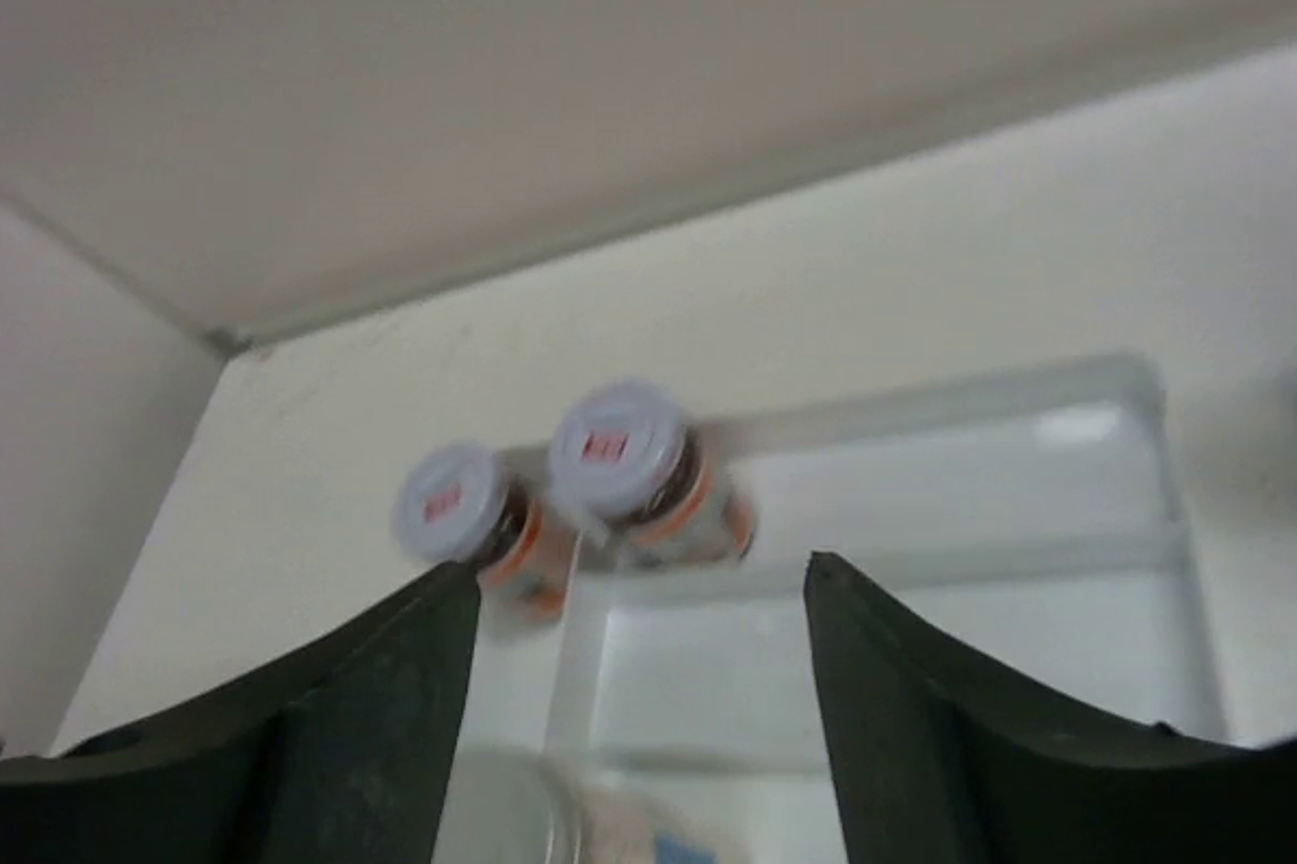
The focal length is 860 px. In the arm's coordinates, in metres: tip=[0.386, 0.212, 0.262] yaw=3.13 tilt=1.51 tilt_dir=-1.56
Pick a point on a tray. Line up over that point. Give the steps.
Tray: pixel (1007, 503)
Going straight down, the gripper lands at: (945, 845)
Error right in the image ~ 0.054 m
Error up in the image ~ 0.133 m
Image right, in the arm's axes = (cos(yaw), sin(yaw)) = (cos(3.13), sin(3.13)) = (-1.000, 0.012)
Image up, in the arm's axes = (-sin(yaw), cos(yaw)) = (-0.012, -1.000)
Move = error right * image right + error up * image up = 0.054 * (-1.000, 0.012) + 0.133 * (-0.012, -1.000) = (-0.056, -0.132) m
Goal = tip + move = (0.386, 0.212) + (-0.056, -0.132) = (0.330, 0.080) m
Length of the move = sqrt((-0.056)**2 + (-0.132)**2) = 0.143 m
Lined up before the move (within 0.02 m)? 0.143 >= 0.02, so no
